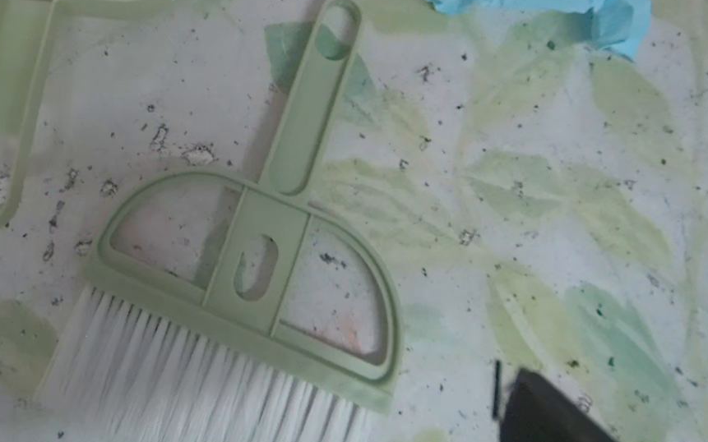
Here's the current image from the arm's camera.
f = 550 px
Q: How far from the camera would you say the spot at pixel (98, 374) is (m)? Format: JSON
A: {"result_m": 0.18}
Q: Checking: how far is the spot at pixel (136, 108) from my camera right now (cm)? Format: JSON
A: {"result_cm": 19}
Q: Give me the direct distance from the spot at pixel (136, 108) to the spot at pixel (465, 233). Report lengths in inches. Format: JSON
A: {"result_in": 5}
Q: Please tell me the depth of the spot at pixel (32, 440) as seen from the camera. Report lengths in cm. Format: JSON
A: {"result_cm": 18}
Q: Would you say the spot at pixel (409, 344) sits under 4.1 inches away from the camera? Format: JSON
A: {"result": false}
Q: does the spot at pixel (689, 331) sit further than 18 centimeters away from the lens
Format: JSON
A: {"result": true}
